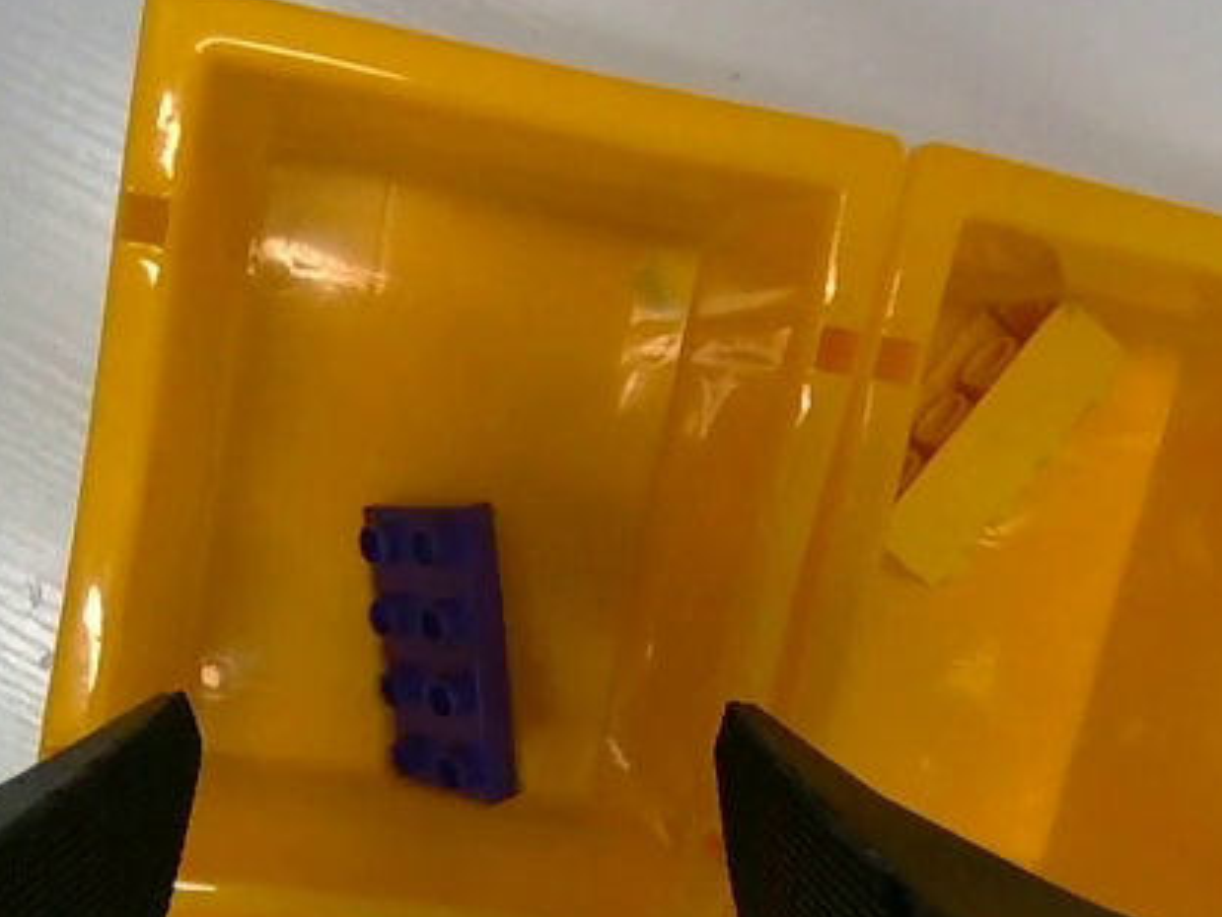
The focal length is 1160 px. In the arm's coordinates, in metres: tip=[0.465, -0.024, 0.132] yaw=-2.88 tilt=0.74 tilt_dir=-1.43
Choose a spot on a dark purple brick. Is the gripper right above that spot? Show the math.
Dark purple brick: at (442, 649)
Spot straight below the gripper: (424, 592)
Gap right in the image ≈ 0.004 m
Gap up in the image ≈ -0.011 m
Image right, in the arm's axes = (cos(yaw), sin(yaw)) = (cos(-2.88), sin(-2.88)) = (-0.966, -0.259)
Image up, in the arm's axes = (-sin(yaw), cos(yaw)) = (0.259, -0.966)
Move = gap right × image right + gap up × image up = 0.004 × (-0.966, -0.259) + (-0.011) × (0.259, -0.966) = (-0.007, 0.010) m
Goal = tip + move = (0.465, -0.024) + (-0.007, 0.010) = (0.458, -0.014) m
Distance to move = √((-0.007)² + 0.010²) = 0.012 m
Lined up (within 0.02 m)? 0.012 < 0.02, so yes
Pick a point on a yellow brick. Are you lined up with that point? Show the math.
Yellow brick: at (1004, 442)
Spot straight below the gripper: (424, 592)
Gap right in the image ≈ 0.118 m
Gap up in the image ≈ 0.035 m
Image right, in the arm's axes = (cos(yaw), sin(yaw)) = (cos(-2.88), sin(-2.88)) = (-0.966, -0.259)
Image up, in the arm's axes = (-sin(yaw), cos(yaw)) = (0.259, -0.966)
Move = gap right × image right + gap up × image up = 0.118 × (-0.966, -0.259) + 0.035 × (0.259, -0.966) = (-0.105, -0.064) m
Goal = tip + move = (0.465, -0.024) + (-0.105, -0.064) = (0.360, -0.088) m
Distance to move = √((-0.105)² + (-0.064)²) = 0.123 m
Lined up (within 0.02 m)? 0.123 ≥ 0.02, so no
